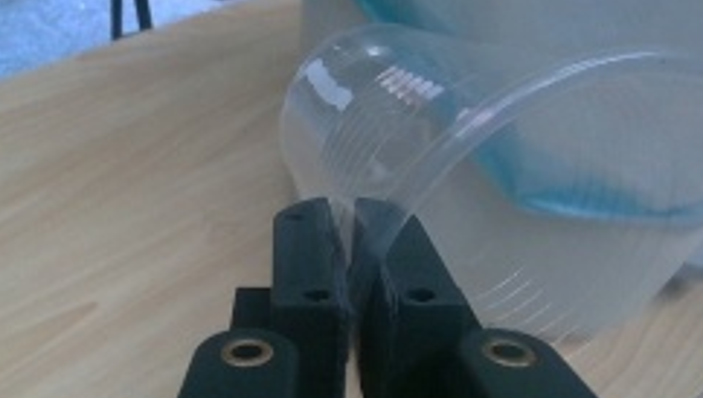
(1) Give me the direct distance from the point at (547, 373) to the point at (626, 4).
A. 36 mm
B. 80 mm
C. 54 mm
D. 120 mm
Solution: D. 120 mm
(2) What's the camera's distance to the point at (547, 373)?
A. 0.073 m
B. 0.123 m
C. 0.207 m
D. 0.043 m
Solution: A. 0.073 m
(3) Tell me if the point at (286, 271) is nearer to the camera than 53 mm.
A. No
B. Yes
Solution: A. No
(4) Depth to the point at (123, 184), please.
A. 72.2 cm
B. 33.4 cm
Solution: B. 33.4 cm
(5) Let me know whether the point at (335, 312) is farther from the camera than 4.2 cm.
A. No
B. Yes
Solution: B. Yes
